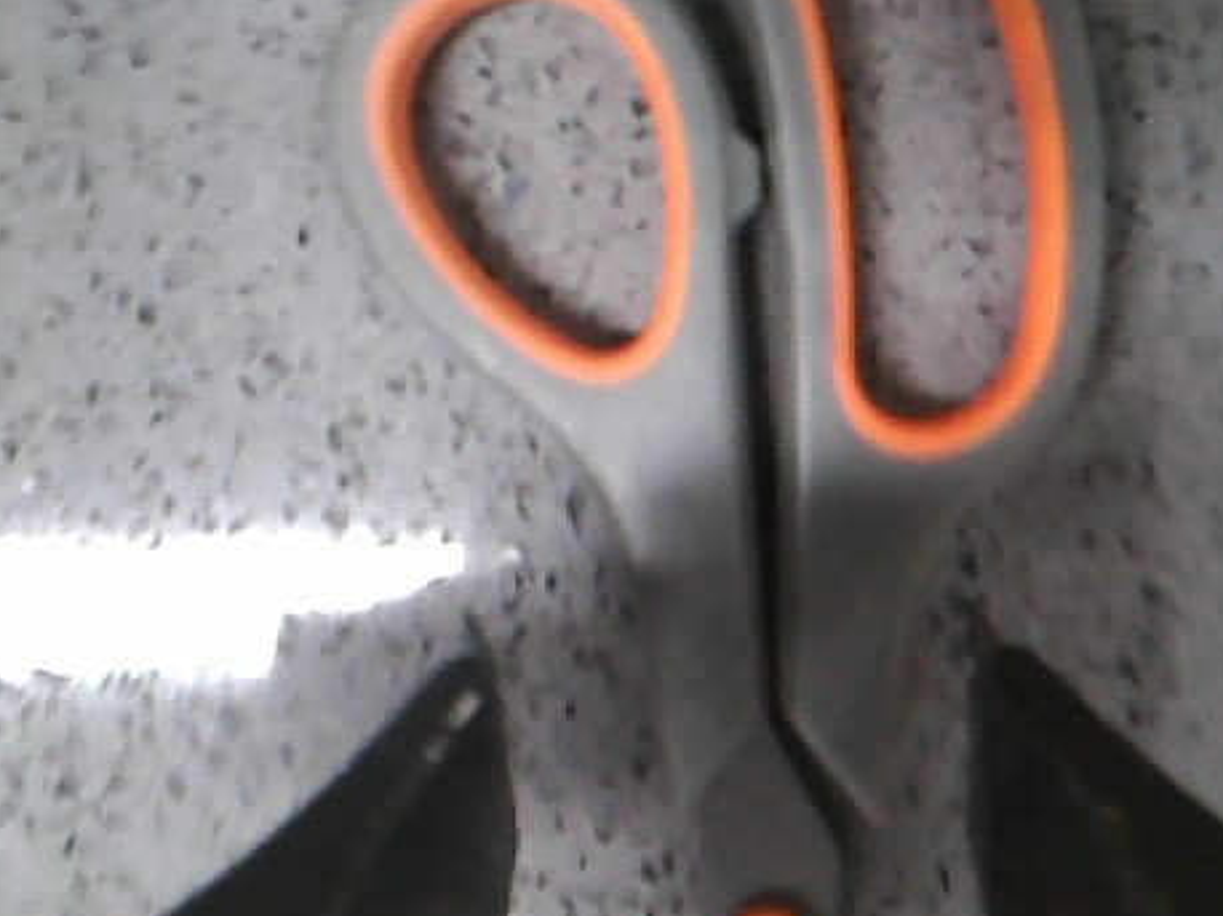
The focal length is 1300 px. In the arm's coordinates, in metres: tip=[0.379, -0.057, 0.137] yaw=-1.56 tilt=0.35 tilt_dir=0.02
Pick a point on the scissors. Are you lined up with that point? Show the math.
Scissors: at (749, 369)
Where the gripper would land: (764, 708)
Gap right in the image: about -0.001 m
Gap up in the image: about 0.034 m
Image right, in the arm's axes = (cos(yaw), sin(yaw)) = (cos(-1.56), sin(-1.56)) = (0.011, -1.000)
Image up, in the arm's axes = (-sin(yaw), cos(yaw)) = (1.000, 0.011)
Move = gap right * image right + gap up * image up = -0.001 * (0.011, -1.000) + 0.034 * (1.000, 0.011) = (0.034, 0.001) m
Target = tip + move = (0.379, -0.057) + (0.034, 0.001) = (0.413, -0.056) m
Length of the move = sqrt(0.034^2 + 0.001^2) = 0.034 m
Lined up (within 0.02 m)? 0.034 >= 0.02, so no
